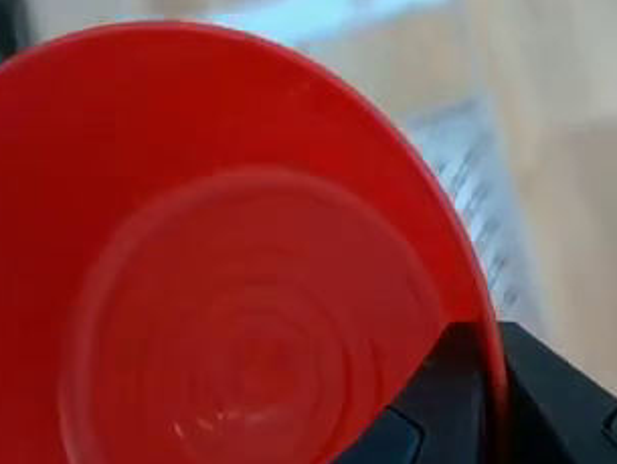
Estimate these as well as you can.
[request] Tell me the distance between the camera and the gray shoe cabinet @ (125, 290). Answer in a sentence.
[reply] I'd need a view that shows the gray shoe cabinet, and this one doesn't.
[request] Point to the bowl, then give the depth in centimetres.
[reply] (148, 280), 14.7cm
